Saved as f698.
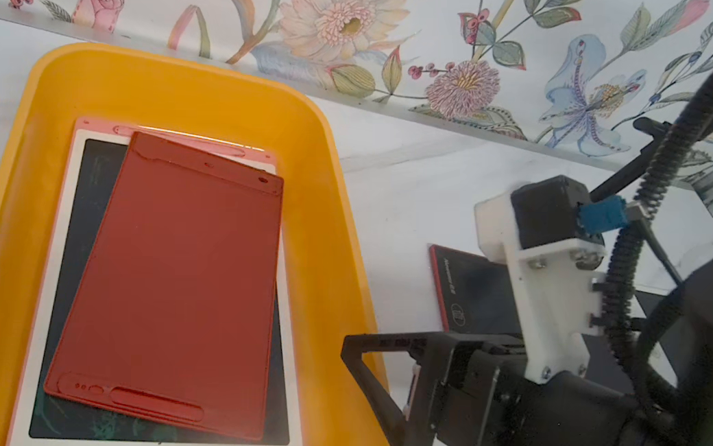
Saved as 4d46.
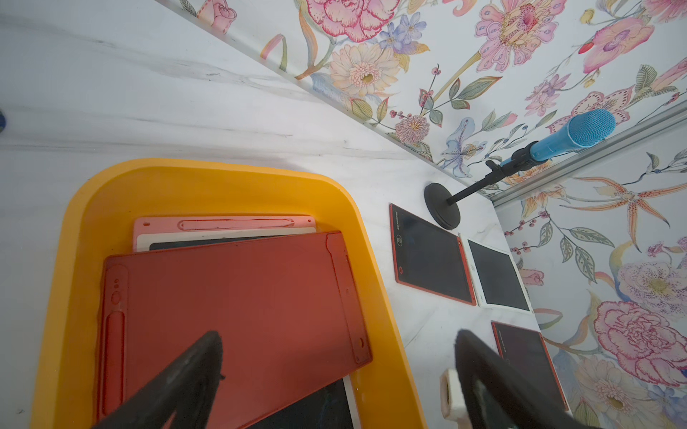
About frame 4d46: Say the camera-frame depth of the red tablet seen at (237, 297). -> 21.8 cm
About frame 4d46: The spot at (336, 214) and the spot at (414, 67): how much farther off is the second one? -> 17.9 cm
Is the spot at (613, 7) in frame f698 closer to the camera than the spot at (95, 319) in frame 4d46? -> no
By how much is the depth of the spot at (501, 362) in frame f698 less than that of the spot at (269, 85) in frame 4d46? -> 17.8 cm
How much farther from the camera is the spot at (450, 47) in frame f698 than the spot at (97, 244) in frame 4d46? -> 42.2 cm
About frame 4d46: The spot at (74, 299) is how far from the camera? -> 13.9 cm
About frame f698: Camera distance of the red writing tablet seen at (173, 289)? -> 31.0 cm
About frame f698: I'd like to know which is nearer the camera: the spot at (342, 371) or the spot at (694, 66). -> the spot at (342, 371)
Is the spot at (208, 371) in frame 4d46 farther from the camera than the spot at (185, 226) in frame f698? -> no
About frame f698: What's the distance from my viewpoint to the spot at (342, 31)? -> 54.5 cm
